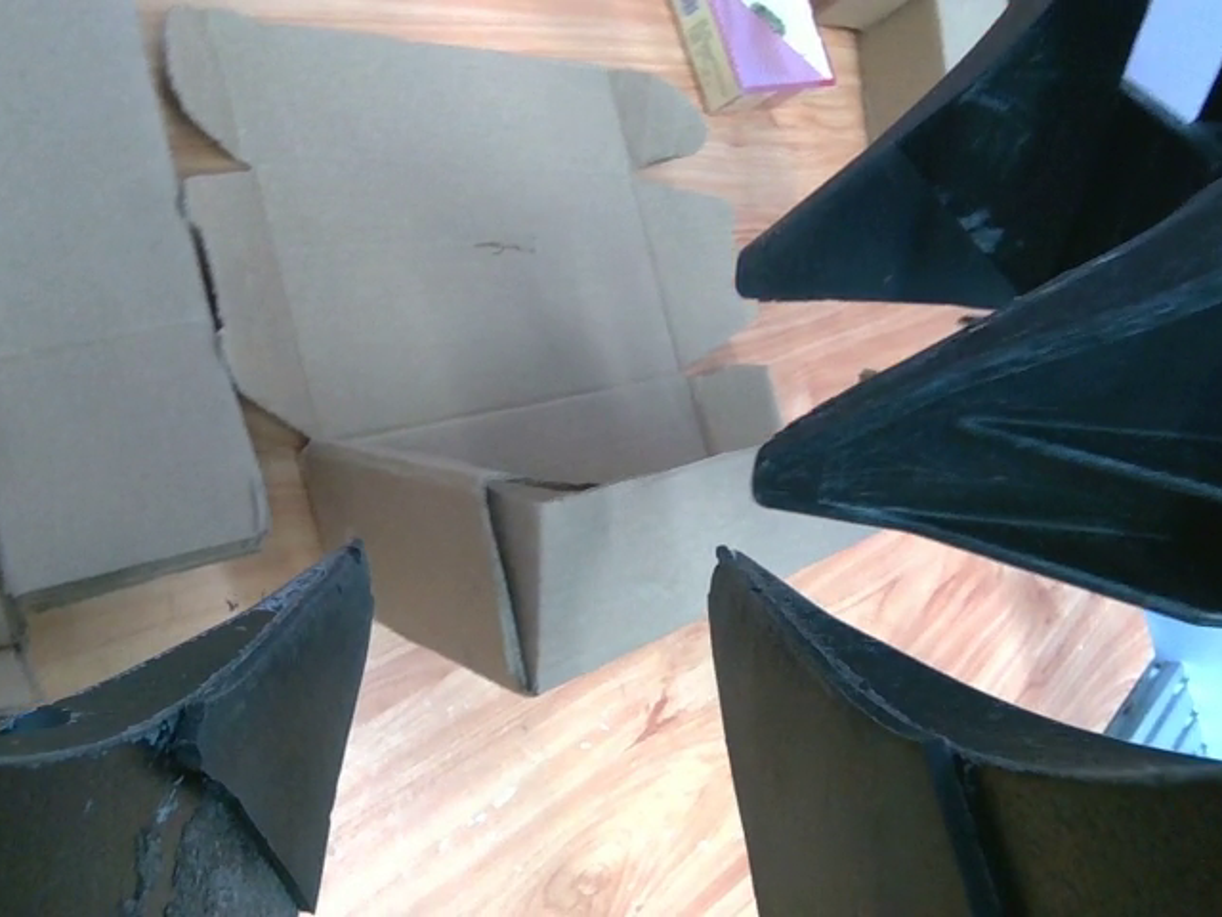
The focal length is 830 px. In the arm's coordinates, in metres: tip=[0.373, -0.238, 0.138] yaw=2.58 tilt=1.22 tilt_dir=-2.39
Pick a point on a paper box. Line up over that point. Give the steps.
Paper box: pixel (480, 300)
Spot straight below the gripper: (301, 605)
Offset right in the image: about 0.056 m
Offset up in the image: about 0.114 m
Image right, in the arm's axes = (cos(yaw), sin(yaw)) = (cos(2.58), sin(2.58)) = (-0.846, 0.533)
Image up, in the arm's axes = (-sin(yaw), cos(yaw)) = (-0.533, -0.846)
Move = offset right * image right + offset up * image up = 0.056 * (-0.846, 0.533) + 0.114 * (-0.533, -0.846) = (-0.108, -0.067) m
Goal = tip + move = (0.373, -0.238) + (-0.108, -0.067) = (0.265, -0.305) m
Length of the move = sqrt((-0.108)^2 + (-0.067)^2) = 0.127 m
Lined up to begin with (within 0.02 m)? 0.127 >= 0.02, so no
